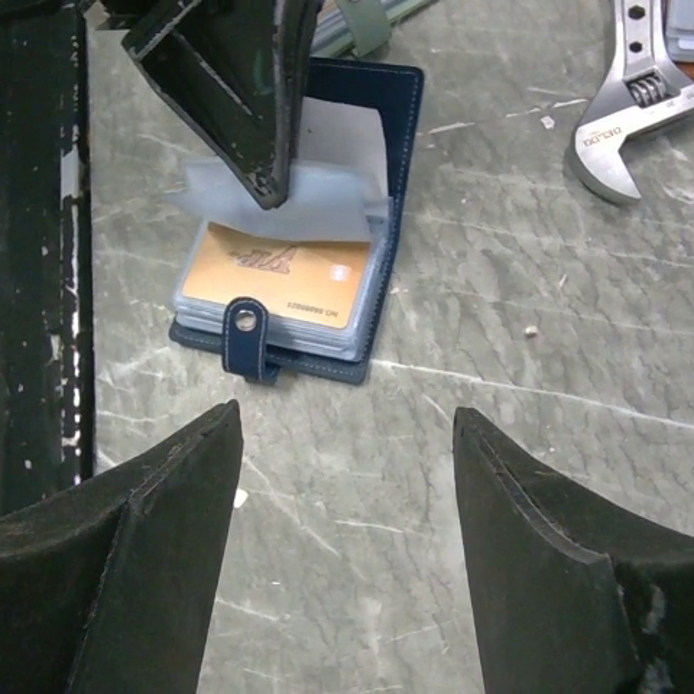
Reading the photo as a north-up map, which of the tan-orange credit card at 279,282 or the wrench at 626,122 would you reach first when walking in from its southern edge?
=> the tan-orange credit card
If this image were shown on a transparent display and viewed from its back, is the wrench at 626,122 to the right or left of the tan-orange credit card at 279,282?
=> left
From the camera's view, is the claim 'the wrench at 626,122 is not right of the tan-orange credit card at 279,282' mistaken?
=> yes
